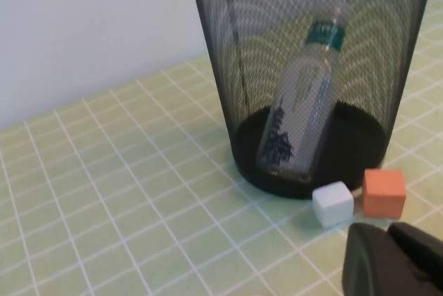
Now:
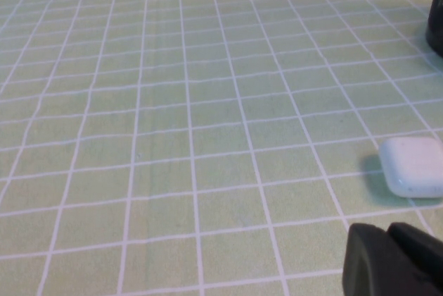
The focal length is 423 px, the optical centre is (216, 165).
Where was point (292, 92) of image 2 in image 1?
[138, 265]
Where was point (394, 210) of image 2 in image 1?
out of view
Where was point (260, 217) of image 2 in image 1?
out of view
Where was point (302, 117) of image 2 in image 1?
[154, 294]
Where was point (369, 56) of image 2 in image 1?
[194, 197]
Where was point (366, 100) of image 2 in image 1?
[202, 254]
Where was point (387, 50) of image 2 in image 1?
[207, 186]
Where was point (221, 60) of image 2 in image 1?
[64, 242]
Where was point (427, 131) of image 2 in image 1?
[255, 275]
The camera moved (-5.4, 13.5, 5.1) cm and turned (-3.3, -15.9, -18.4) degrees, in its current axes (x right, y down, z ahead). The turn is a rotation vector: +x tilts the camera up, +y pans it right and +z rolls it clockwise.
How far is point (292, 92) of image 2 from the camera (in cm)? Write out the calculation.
Same point in image 1: (138, 265)
Lens distortion: small
Corrected for the turn = (138, 265) rotated by (3.3, 15.9, 18.4) degrees = (232, 228)
Disparity in y = 228 - 92 = 136 px
Pixels from centre = 228 - 165 = 63 px
Depth = (focal length * move down - pixels from centre * move ahead) / disparity = (423 * 13.5 - 63 * 5.1) / 136 = (5710.5 - 321.3) / 136 = 5389.2 / 136 = 39.6 cm
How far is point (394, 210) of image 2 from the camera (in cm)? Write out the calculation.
Same point in image 1: out of view, so can't triangulate
Estimated depth: about 28.4 cm
